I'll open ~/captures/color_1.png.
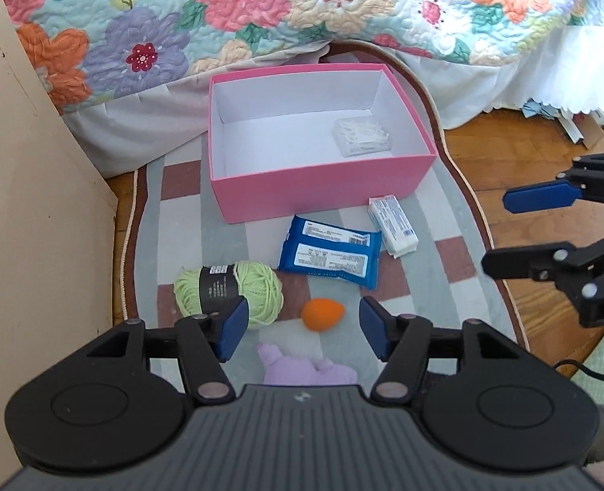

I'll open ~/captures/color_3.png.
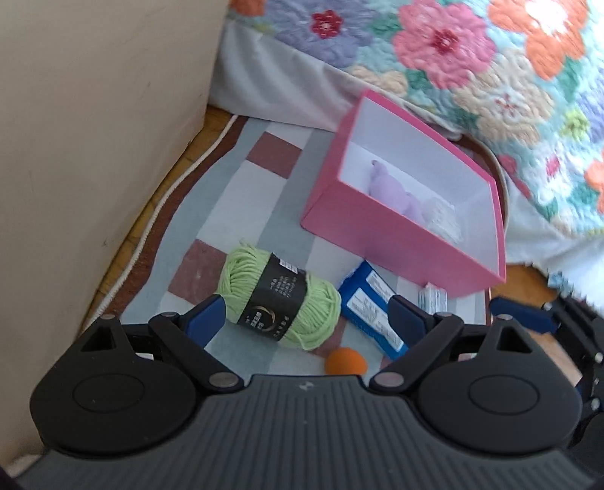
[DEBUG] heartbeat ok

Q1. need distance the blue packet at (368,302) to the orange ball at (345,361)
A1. My estimate is 0.082m.

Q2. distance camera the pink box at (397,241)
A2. The depth is 0.315m.

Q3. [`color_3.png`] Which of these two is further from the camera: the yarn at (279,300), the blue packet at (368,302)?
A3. The more distant is the blue packet.

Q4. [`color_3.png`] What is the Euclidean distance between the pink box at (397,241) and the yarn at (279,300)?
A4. Around 0.161m, point to point.

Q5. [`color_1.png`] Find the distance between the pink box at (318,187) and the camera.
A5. About 0.372m from the camera.

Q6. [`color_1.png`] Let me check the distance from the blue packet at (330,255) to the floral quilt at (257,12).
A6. Estimated: 0.378m.

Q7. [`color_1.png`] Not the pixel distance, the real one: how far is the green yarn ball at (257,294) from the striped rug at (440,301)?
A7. Estimated: 0.250m.

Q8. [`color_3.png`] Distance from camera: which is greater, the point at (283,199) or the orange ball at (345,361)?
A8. The point at (283,199) lies farther out.

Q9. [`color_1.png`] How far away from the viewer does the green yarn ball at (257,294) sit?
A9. It's 0.306m away.

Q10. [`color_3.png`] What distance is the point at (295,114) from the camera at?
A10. The point at (295,114) sits about 0.415m away.

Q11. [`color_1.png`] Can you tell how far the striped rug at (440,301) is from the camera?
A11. Maybe 0.383m.

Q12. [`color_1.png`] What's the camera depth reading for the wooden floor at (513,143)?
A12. I'd say 0.544m.

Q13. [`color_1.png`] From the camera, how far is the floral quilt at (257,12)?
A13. I'd estimate 0.355m.

